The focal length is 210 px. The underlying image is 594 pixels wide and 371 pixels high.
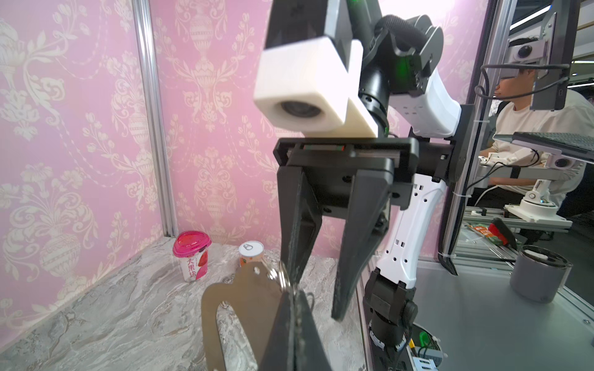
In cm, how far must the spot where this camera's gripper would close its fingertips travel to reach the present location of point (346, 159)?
8.5

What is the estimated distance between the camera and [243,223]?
2.652 feet

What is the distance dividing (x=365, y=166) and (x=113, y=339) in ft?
2.000

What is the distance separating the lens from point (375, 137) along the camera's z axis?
0.142 m

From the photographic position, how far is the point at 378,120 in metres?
0.171

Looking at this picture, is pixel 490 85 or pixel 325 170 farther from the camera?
pixel 490 85

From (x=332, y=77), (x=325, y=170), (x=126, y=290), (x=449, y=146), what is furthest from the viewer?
(x=126, y=290)

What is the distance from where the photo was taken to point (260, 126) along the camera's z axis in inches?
27.65

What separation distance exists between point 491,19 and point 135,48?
100.8 cm

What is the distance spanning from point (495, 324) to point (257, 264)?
0.667 metres

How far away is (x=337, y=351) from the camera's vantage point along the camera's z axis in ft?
1.380

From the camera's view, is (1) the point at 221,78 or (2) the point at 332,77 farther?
(1) the point at 221,78

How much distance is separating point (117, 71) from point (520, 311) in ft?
4.088

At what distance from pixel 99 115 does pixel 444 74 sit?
0.962 m

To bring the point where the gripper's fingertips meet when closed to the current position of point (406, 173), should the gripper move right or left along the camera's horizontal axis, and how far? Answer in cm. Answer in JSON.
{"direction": "right", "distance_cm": 7.8}

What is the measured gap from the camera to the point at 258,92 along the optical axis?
8.6 centimetres

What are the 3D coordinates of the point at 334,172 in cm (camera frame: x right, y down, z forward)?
(2.7, -0.6, 14.0)

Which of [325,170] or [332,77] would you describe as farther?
[325,170]

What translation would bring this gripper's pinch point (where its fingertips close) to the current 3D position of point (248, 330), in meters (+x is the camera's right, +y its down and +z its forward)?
(-0.022, 0.019, 0.011)

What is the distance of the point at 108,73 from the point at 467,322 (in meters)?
1.112

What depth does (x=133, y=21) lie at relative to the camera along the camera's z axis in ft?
2.130

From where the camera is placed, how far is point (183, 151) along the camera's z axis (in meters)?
0.775

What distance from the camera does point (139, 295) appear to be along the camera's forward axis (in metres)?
0.538

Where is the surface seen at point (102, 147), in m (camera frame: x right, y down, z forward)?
(-0.548, -0.091, 0.593)

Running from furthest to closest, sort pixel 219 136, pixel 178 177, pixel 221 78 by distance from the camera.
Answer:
pixel 178 177 > pixel 219 136 > pixel 221 78

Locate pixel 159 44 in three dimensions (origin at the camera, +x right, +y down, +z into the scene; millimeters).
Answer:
(-450, -427, 692)

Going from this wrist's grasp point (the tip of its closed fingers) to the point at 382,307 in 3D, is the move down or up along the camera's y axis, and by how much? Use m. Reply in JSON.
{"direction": "down", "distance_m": 0.166}
